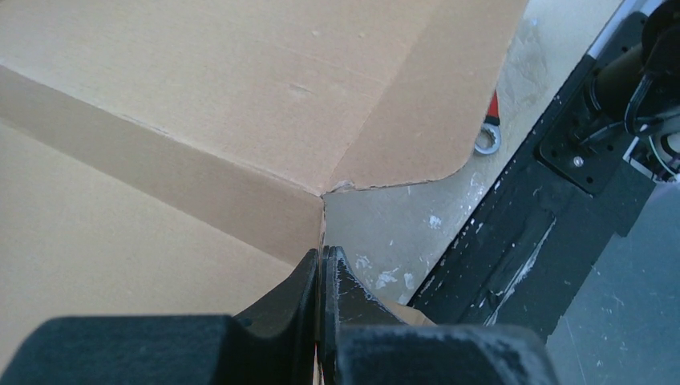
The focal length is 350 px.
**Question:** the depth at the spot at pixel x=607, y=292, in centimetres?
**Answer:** 30.5 centimetres

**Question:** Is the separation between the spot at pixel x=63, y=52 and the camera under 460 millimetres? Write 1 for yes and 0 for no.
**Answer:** 1

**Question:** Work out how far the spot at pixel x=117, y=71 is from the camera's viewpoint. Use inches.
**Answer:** 9.2 inches

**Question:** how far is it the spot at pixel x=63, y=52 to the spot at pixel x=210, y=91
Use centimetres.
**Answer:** 13.1 centimetres

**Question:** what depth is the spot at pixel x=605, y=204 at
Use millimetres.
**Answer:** 320 millimetres

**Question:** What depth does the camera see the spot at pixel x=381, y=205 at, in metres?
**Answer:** 0.312 metres

